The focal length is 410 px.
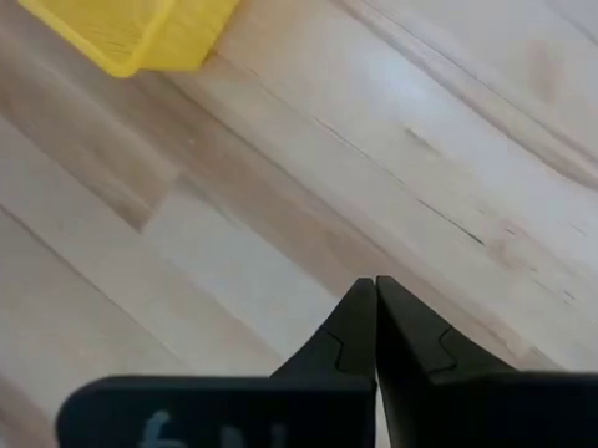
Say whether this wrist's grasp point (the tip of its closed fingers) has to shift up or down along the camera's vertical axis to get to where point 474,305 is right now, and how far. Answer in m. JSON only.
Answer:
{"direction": "down", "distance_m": 0.020}

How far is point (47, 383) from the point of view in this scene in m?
0.262

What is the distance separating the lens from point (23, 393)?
0.879 feet

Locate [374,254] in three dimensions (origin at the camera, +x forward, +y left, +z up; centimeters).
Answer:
(19.7, -3.7, -1.5)

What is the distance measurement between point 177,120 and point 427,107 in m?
0.128

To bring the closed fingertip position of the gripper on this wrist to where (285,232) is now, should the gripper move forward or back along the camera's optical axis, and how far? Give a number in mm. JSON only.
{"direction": "forward", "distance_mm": 101}

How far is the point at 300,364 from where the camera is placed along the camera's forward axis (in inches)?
2.43

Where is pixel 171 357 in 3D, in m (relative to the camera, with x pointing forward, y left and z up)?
(0.235, 0.072, -0.076)

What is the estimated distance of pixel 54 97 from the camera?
0.785 feet

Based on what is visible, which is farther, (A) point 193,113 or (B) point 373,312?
(A) point 193,113

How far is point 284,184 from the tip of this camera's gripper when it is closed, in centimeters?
11.0

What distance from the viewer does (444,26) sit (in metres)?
0.178

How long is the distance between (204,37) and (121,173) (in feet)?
0.294

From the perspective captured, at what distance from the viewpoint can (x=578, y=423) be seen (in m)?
0.032

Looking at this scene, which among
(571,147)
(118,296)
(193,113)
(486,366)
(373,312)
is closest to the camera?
(486,366)

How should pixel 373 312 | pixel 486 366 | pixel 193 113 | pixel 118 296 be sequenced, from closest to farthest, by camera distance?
pixel 486 366 → pixel 373 312 → pixel 193 113 → pixel 118 296

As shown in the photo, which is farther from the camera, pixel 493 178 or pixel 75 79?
pixel 75 79

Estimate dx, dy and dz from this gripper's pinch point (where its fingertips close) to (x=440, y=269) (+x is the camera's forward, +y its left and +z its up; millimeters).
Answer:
(82, -48, -2)

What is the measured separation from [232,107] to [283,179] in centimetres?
4.5

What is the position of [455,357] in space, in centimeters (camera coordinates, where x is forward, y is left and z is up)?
(6.2, -2.5, -2.1)

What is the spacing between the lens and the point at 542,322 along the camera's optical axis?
179 millimetres

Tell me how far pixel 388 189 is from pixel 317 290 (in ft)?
0.205

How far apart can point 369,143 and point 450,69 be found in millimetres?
49

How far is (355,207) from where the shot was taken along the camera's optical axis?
0.198m

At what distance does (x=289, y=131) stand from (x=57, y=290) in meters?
0.170

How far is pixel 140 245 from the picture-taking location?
9.18 inches

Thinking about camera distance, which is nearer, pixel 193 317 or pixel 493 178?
pixel 493 178
